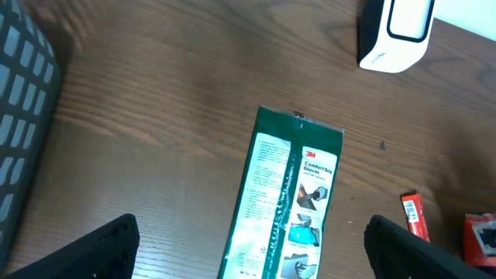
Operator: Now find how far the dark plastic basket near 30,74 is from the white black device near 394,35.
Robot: About 18 inches
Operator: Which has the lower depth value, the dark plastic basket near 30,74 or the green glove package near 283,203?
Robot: The dark plastic basket
